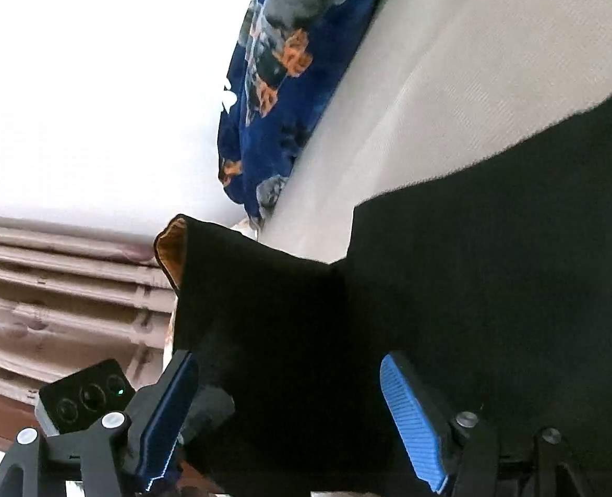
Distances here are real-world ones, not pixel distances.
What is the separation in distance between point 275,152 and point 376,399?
453 mm

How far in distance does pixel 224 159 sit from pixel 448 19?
578 millimetres

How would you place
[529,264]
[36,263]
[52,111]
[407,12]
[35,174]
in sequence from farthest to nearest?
[36,263] → [35,174] → [52,111] → [407,12] → [529,264]

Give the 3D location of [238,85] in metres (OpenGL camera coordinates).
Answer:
(-0.128, 0.324, -0.567)

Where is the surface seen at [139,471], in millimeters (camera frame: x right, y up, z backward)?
(-38, -51, -53)

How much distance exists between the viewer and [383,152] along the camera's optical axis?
0.288m

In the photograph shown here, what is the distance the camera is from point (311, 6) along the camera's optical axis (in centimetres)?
32.4

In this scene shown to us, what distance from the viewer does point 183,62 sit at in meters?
0.548

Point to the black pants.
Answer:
(289, 334)

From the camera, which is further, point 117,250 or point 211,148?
point 117,250

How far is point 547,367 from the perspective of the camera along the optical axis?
0.100 meters

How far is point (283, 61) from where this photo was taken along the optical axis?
0.409 metres

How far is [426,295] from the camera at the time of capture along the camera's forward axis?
18.8 centimetres

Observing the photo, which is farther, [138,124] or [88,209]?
[88,209]

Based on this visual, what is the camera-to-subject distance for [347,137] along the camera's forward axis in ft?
1.239

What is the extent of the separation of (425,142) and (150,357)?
115.1 cm

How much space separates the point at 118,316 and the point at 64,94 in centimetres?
77.2

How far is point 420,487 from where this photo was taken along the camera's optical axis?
0.148 meters
